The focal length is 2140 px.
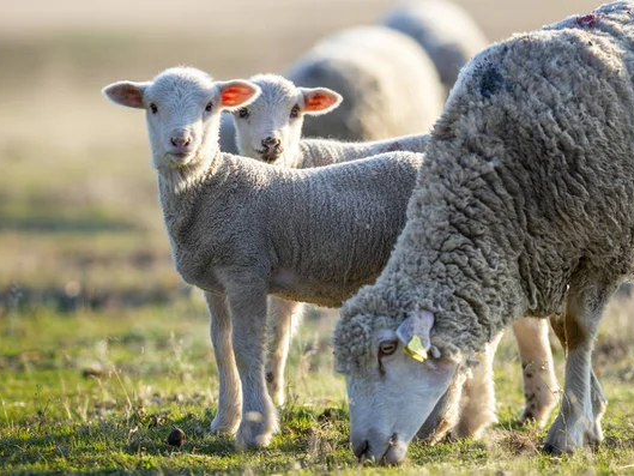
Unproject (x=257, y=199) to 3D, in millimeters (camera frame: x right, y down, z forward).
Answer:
(-368, -236, 13133)

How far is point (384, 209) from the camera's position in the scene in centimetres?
1338

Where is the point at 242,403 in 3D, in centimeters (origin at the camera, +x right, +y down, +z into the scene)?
(-44, 99, 1276)

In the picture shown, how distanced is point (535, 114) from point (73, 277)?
59.0 ft

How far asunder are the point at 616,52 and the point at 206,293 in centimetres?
327

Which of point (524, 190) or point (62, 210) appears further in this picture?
point (62, 210)

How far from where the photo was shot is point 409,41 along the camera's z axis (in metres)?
32.5

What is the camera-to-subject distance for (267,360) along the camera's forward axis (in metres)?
14.2

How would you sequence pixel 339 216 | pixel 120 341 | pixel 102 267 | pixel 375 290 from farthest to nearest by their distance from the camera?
1. pixel 102 267
2. pixel 120 341
3. pixel 339 216
4. pixel 375 290

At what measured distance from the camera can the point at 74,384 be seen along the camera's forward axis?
18328mm

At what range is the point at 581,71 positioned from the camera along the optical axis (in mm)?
11961

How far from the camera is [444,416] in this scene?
41.8 feet

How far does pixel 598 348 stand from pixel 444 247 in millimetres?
8766

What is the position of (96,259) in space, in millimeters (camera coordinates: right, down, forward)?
(-3264, 319, 31640)

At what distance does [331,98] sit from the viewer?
1681 cm

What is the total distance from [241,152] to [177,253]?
144 inches

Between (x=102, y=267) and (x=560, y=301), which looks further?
(x=102, y=267)

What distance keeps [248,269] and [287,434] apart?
117 centimetres

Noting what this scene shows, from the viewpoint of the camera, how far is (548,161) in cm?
1167

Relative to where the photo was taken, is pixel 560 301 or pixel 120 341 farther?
pixel 120 341

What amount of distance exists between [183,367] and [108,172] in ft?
113

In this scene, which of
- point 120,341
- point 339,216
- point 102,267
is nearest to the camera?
point 339,216

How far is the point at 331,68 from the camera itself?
25.2 metres
